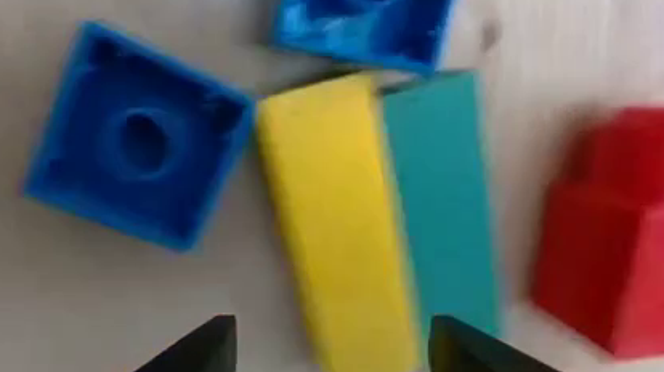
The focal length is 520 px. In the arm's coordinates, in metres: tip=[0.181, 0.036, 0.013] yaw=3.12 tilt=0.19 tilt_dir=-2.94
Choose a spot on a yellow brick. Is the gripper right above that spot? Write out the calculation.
Yellow brick: at (340, 228)
Going straight down, the gripper lands at: (321, 311)
Offset right in the picture ~ 0.004 m
Offset up in the picture ~ 0.019 m
Picture right, in the arm's axes = (cos(yaw), sin(yaw)) = (cos(3.12), sin(3.12)) = (-1.000, 0.022)
Picture up, in the arm's axes = (-sin(yaw), cos(yaw)) = (-0.022, -1.000)
Move = offset right * picture right + offset up * picture up = 0.004 * (-1.000, 0.022) + 0.019 * (-0.022, -1.000) = (-0.004, -0.019) m
Target = tip + move = (0.181, 0.036) + (-0.004, -0.019) = (0.177, 0.017) m
Distance to move = sqrt((-0.004)**2 + (-0.019)**2) = 0.019 m
Lined up (within 0.02 m)? 0.019 < 0.02, so yes
